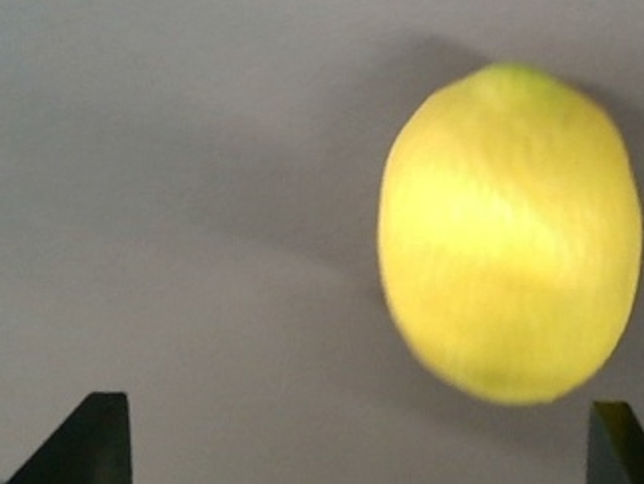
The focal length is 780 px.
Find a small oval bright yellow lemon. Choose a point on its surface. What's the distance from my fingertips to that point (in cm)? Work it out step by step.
Where the fingertips would meet: pixel (360, 437), depth ≈ 16.4 cm
Small oval bright yellow lemon: pixel (508, 229), depth ≈ 15.8 cm
Forward = object depth - fingertip depth = 15.8 - 16.4 = -0.6 cm
Right of the fingertips ≈ 3.0 cm
Down from the fingertips ≈ -4.5 cm
Straight-line distance = √(forward² + right² + down²) = √((-0.6)² + 3.0² + (-4.5)²) = 5.4 cm
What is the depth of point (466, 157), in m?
0.16
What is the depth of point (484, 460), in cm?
24.0
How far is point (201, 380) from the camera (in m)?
0.25
